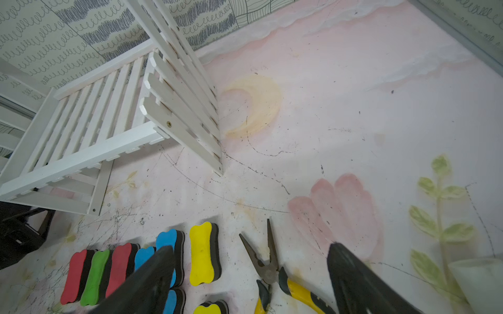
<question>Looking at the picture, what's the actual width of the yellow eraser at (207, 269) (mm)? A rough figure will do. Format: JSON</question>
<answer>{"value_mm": 37}</answer>
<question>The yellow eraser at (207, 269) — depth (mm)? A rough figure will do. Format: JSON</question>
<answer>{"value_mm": 228}</answer>
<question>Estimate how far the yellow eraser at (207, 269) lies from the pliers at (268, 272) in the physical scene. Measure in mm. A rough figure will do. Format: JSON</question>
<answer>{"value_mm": 80}</answer>
